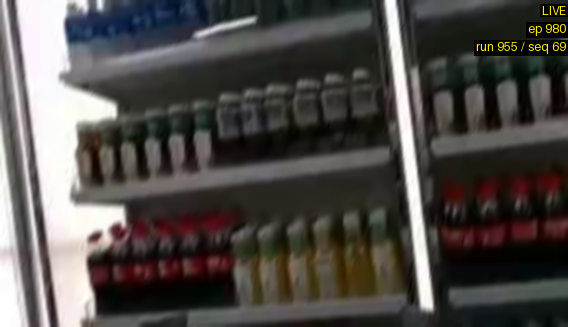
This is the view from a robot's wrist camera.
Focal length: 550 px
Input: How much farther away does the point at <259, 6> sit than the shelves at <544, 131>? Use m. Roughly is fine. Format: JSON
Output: {"value_m": 0.2}
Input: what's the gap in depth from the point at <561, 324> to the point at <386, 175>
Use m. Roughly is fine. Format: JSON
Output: {"value_m": 0.4}
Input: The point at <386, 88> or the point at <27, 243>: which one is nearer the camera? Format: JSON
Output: {"value": "point at <386, 88>"}
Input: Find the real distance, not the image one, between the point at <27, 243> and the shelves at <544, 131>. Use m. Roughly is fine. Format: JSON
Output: {"value_m": 2.0}
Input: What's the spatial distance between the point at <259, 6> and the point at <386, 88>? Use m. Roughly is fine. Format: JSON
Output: {"value_m": 0.5}
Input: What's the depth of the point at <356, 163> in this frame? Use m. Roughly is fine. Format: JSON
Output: {"value_m": 1.4}
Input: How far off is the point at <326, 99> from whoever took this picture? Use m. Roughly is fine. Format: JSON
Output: {"value_m": 1.4}
